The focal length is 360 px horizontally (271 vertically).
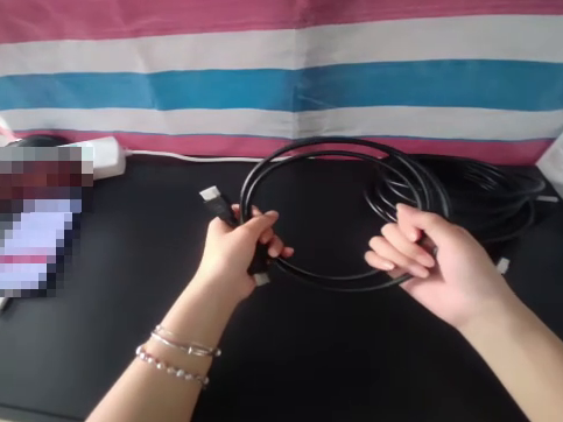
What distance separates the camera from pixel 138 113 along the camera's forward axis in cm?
46.3

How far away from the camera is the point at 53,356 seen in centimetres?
32.7

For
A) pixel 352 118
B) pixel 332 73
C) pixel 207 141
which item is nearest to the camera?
pixel 332 73

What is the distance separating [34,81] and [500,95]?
0.569 m

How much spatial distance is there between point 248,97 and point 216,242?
23.9 cm

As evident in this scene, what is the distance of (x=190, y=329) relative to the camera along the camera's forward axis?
28.4cm

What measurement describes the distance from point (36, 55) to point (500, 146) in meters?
0.594

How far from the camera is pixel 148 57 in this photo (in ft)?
1.168

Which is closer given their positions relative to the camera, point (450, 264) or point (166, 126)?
point (450, 264)

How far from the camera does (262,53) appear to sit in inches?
13.89

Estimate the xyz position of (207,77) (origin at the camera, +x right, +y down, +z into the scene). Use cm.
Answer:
(-8.6, -20.5, 39.0)

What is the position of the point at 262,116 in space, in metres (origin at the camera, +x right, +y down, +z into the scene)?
(-0.024, -0.161, 0.454)

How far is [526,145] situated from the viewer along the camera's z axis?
50.1 centimetres

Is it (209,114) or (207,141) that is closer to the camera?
(209,114)

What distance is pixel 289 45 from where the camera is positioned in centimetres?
34.5

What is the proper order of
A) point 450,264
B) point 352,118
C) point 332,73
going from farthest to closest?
point 352,118 > point 332,73 > point 450,264

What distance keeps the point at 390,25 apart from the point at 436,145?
0.213 meters

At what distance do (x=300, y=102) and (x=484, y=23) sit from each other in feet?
0.645

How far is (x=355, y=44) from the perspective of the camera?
352 mm

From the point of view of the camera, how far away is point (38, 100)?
43.7 centimetres

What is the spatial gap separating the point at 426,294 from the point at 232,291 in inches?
5.56

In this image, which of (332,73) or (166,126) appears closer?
(332,73)

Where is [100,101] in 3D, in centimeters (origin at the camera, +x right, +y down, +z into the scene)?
(-24.4, -19.4, 43.7)
